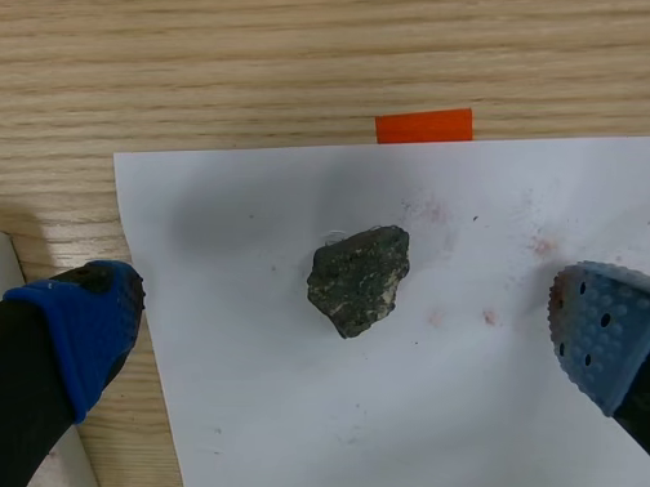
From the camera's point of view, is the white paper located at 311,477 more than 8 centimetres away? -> Yes.
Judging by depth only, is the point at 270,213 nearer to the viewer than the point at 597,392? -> No.
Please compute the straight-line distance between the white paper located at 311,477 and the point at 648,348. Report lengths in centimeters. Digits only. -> 10.6
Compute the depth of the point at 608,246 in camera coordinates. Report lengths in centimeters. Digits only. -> 11.7
